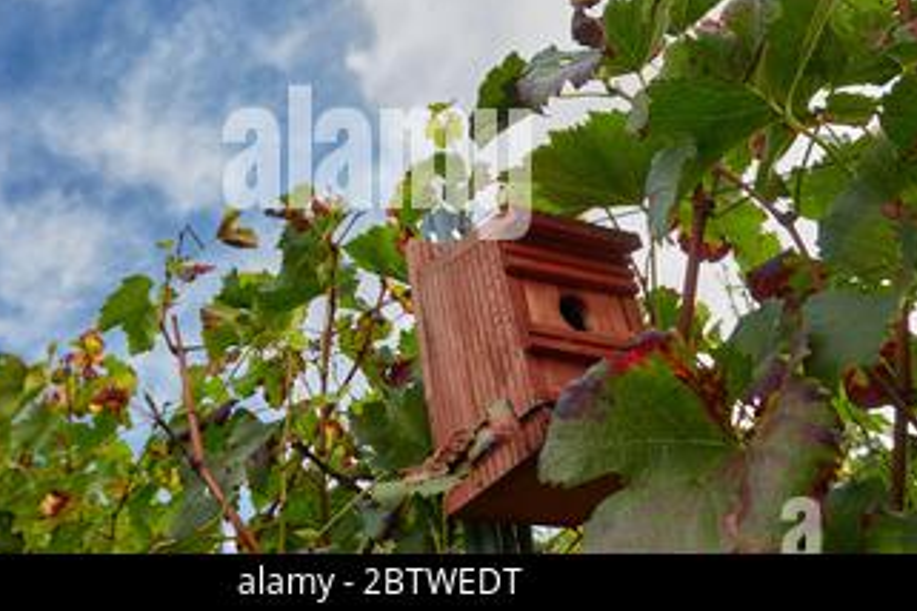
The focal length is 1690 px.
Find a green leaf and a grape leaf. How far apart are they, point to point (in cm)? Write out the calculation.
Green leaf: at (629, 429), depth ≈ 103.0 cm
Grape leaf: at (784, 461), depth ≈ 95.9 cm
Offset across the image ≈ 7.8 cm
Depth offset = 103.0 - 95.9 = 7.1 cm
Distance = √(offset across the image² + depth offset²) = √(7.8² + 7.1²) = 10.5 cm
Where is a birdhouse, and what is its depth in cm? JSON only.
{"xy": [518, 349], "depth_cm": 124.6}
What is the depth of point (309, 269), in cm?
146.7
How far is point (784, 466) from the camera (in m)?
0.956
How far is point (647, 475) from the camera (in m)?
1.016
